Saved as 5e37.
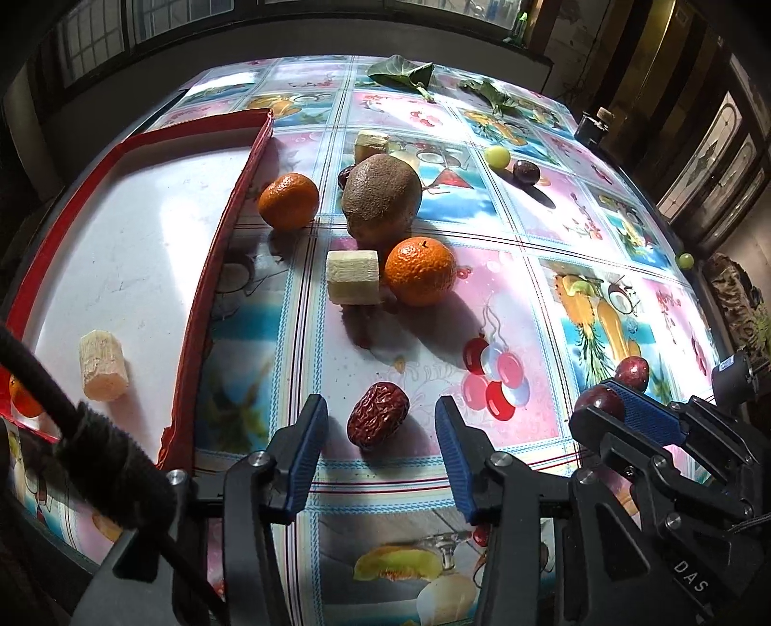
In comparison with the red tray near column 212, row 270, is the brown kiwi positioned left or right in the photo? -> right
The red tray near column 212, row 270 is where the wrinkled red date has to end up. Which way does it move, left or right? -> left
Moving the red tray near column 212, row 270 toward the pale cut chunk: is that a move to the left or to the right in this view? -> right
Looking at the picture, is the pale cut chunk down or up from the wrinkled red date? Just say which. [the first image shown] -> up
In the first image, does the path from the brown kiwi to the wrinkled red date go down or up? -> down
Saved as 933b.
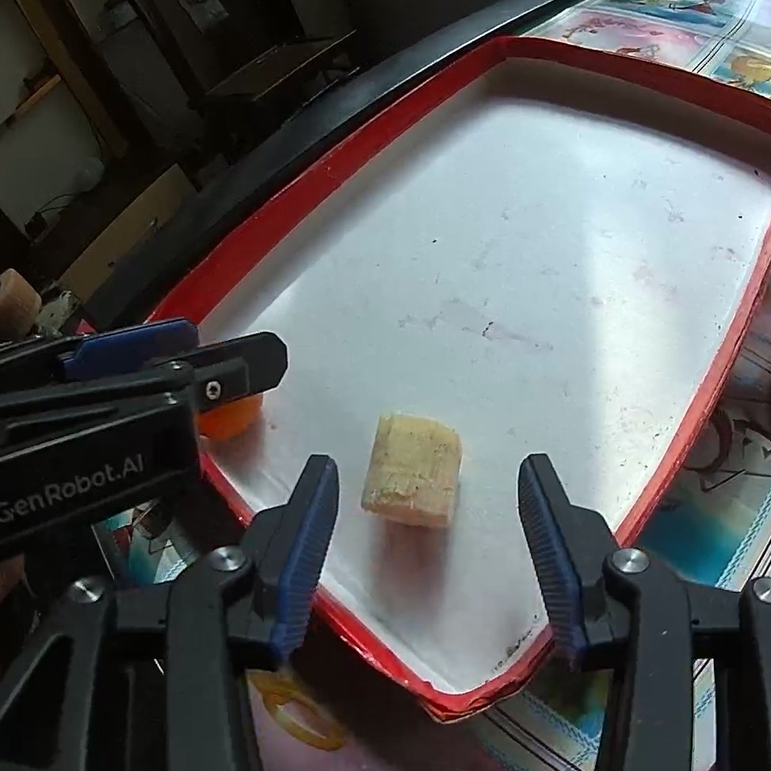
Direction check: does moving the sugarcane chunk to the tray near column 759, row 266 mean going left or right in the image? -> right
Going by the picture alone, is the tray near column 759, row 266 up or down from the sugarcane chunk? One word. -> up
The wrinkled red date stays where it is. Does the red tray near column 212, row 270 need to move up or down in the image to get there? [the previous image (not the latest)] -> down
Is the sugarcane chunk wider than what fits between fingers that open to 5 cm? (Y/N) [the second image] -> N
